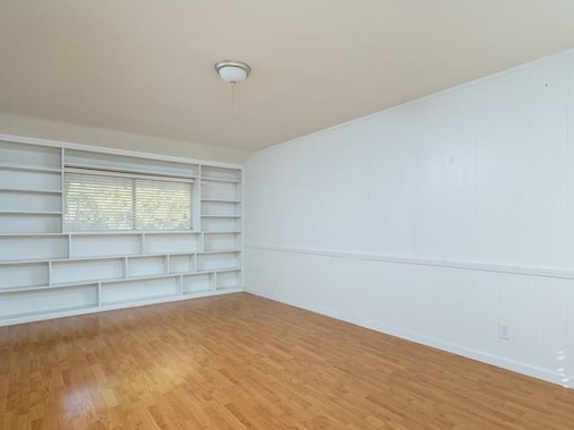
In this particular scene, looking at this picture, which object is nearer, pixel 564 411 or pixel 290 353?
pixel 564 411

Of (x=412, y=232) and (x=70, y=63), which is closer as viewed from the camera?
(x=70, y=63)

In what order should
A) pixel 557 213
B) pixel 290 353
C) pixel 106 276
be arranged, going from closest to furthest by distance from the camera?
pixel 557 213 → pixel 290 353 → pixel 106 276

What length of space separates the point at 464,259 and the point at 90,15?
11.3 feet

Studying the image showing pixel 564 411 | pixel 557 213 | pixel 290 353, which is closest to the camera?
pixel 564 411

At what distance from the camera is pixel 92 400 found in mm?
2413

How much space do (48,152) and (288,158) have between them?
3.33 m

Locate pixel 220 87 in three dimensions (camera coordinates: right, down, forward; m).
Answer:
(-0.63, -1.22, 3.30)

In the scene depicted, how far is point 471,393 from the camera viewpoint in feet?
7.61

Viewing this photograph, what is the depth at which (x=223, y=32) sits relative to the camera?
233 centimetres

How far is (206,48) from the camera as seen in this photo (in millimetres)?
2563

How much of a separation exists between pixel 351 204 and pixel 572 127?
90.9 inches

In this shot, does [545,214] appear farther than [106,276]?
No

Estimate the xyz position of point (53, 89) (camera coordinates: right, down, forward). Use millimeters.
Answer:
(-2264, -1216, 3448)

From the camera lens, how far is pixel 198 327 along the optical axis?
4083mm

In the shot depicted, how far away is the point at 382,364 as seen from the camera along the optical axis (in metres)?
2.86

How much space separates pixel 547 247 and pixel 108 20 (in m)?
3.56

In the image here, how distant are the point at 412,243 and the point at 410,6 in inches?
88.6

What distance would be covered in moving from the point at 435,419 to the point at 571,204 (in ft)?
6.15

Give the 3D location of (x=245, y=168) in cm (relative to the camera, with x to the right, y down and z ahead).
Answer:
(-77, -88, 639)

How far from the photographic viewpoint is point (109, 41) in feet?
8.26

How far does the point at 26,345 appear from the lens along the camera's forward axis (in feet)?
11.8

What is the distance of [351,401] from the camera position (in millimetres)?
2278
